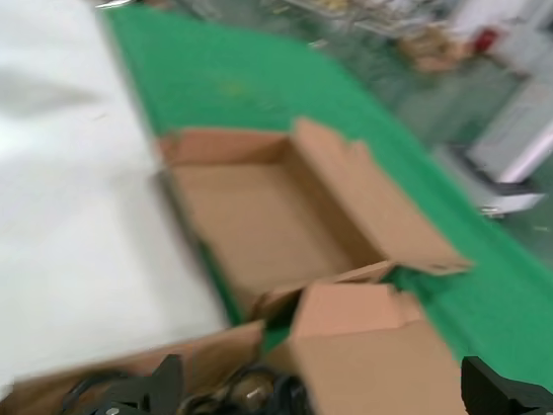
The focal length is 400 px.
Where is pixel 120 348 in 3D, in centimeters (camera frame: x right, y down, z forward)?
(-12.8, 11.6, 33.1)

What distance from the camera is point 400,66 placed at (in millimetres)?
4467

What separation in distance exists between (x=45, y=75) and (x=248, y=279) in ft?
1.353

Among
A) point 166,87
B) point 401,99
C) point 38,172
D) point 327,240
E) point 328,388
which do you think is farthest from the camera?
point 401,99

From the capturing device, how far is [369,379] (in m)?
0.382

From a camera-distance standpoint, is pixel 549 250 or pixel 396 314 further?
pixel 549 250

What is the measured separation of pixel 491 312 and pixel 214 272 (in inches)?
15.80

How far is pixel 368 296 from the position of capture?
42.5 centimetres

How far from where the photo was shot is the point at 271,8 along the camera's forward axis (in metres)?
4.233

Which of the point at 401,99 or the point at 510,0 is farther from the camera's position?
the point at 510,0

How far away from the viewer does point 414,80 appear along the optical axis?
14.028 feet

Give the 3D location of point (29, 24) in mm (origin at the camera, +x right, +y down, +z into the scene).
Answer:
(-393, -291, 636)

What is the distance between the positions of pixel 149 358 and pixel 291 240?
0.250 metres

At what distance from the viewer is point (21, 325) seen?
0.316 m

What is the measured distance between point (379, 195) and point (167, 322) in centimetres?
41.4

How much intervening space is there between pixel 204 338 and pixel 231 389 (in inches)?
2.06

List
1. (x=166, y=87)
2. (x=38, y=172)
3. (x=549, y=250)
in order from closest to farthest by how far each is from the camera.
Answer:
(x=38, y=172) → (x=166, y=87) → (x=549, y=250)

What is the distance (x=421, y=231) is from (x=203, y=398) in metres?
0.436

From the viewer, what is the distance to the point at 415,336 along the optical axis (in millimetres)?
453

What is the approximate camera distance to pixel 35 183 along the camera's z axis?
1.370 feet

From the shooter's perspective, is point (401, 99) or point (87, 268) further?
point (401, 99)

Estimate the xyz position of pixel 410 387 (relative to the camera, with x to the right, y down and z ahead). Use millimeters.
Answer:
(136, 182, 398)

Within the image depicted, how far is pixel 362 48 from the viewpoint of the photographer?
4440mm
